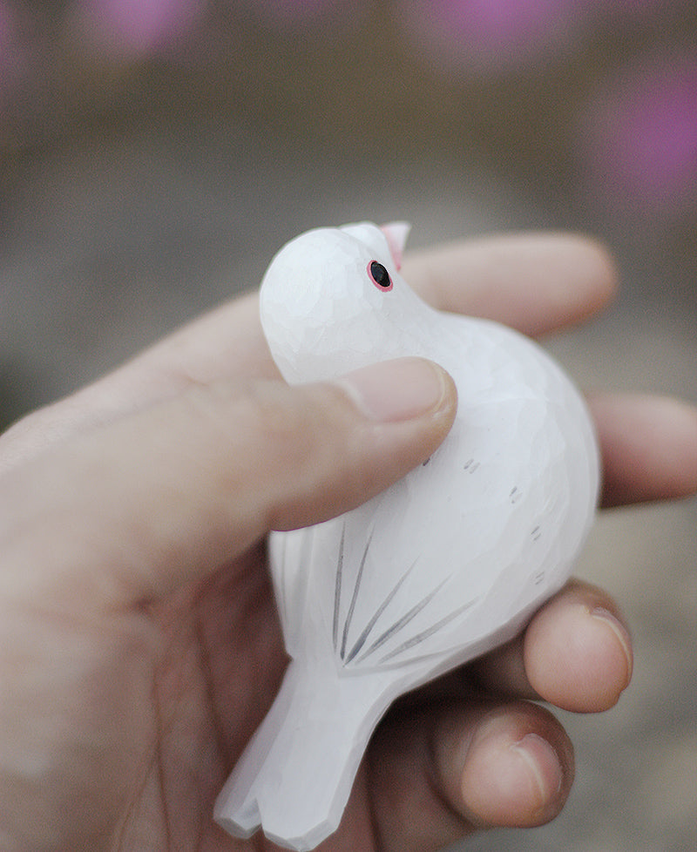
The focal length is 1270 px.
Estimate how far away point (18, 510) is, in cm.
17.8
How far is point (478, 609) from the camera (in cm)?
20.1
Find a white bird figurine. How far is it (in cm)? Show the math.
Position in the image: (411, 531)
Edge pixels: (315, 845), (407, 226)
Size in the image = √((407 - 315)² + (845 - 226)²) = 626 px
True size ≈ 10.0 cm
Distance = focal length × true size / size in the image = 1270 × 10.0 / 626 = 20.3 cm
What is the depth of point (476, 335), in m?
0.217
